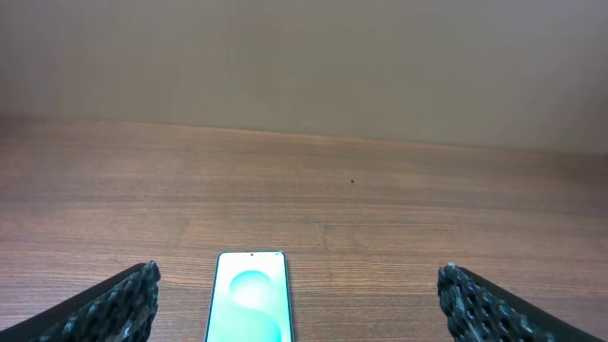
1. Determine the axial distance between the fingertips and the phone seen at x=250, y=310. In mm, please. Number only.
114
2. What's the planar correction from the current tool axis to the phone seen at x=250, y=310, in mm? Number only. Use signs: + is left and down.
[+46, +151]
